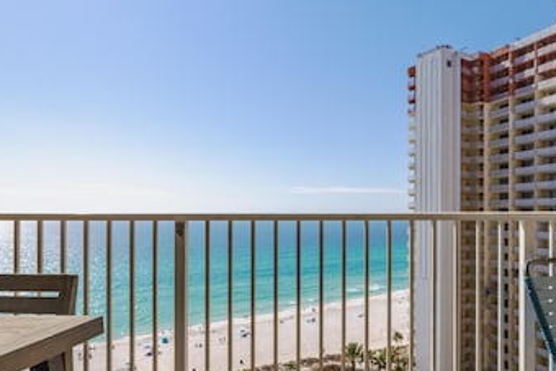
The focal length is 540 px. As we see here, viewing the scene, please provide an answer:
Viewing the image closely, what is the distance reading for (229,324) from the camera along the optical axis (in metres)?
2.66

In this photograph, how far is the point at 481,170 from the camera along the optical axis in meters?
16.7

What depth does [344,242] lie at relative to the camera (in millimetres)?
2650

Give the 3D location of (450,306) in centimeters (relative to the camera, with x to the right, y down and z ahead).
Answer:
(90, 63, 269)

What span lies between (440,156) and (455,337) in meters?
15.1

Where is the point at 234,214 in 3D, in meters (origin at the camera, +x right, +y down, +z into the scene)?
(-0.19, 0.14, 2.56)

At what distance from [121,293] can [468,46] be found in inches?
861

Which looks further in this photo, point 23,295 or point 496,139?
point 496,139

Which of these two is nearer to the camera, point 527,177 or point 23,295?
point 23,295

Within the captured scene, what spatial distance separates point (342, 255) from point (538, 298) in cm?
99

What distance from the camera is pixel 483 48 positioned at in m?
28.6

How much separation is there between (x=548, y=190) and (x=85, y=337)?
18.0 m

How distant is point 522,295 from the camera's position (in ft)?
7.42

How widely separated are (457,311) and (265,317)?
1782 centimetres

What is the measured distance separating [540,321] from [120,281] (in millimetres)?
20749

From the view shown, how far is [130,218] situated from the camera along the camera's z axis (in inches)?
99.9

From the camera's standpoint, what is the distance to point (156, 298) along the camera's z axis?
2.66 meters

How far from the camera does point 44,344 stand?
4.54 feet

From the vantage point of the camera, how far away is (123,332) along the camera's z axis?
1751 centimetres

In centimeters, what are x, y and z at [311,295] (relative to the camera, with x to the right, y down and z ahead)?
(133, 420, 2016)
